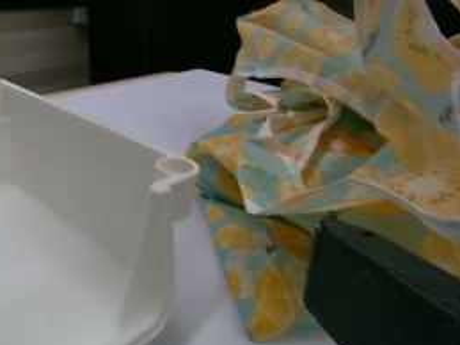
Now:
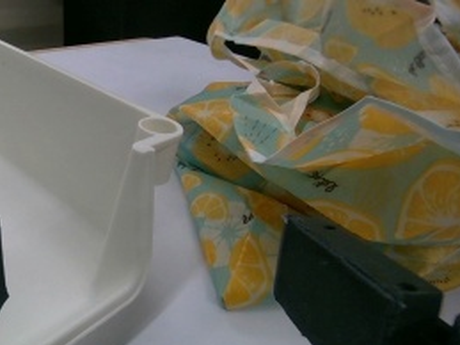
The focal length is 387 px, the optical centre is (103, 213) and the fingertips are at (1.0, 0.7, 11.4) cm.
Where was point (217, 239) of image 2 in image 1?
[241, 270]
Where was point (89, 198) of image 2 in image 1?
[114, 234]
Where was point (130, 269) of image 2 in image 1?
[154, 303]
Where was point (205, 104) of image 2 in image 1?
[223, 139]
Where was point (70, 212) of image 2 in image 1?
[95, 249]
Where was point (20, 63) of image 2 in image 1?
[47, 111]
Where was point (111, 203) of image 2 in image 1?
[135, 239]
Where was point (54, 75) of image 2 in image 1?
[77, 121]
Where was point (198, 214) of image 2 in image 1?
[222, 245]
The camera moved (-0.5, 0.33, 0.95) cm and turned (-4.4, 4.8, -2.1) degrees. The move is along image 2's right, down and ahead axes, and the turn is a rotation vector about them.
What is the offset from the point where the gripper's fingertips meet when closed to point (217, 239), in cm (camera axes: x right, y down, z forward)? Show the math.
Same point in image 1: (241, 270)
Lens distortion: small
With the camera's turn undone = (241, 270) rotated by (4.4, -4.8, 2.1) degrees = (203, 243)
Disparity in x = 203 - 217 = -14 px
Pixels from centre = 203 - 103 = 100 px
Depth = (focal length × move right - pixels from centre × move ahead) / disparity = (387 × (-0.5) - 100 × 0.95) / (-14) = (-193.5 - 95) / (-14) = -288.5 / (-14) = 20.6 cm
Right of the camera = (x - centre x) × depth / focal length = (217 - 103) × 20.6 / 387 = 6.1 cm
Down from the camera = (y - centre y) × depth / focal length = (239 - 213) × 20.6 / 387 = 1.4 cm
From the fingertips = (right, down, depth) - fingertips = (6.1, 1.4, 20.6) - (1.0, 0.7, 11.4) = (5.1, 0.7, 9.2) cm
Would the fingertips close on that exact spot? no
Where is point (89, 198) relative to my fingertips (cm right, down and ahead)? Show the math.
Same point in image 1: (114, 234)
Lens distortion: small
With the camera's turn undone = (114, 234) rotated by (4.4, -4.8, 2.1) degrees = (81, 204)
Disparity in x = 81 - 89 = -8 px, too small to triangulate
Estimated depth ≈ 22.3 cm
Right of the camera = (x - centre x) × depth / focal length = (89 - 103) × 22.3 / 387 = -0.8 cm
Down from the camera = (y - centre y) × depth / focal length = (198 - 213) × 22.3 / 387 = -0.9 cm
From the fingertips = (right, down, depth) - fingertips = (-0.8, -0.9, 22.3) - (1.0, 0.7, 11.4) = (-1.8, -1.6, 10.9) cm
Would the fingertips close on that exact spot? no
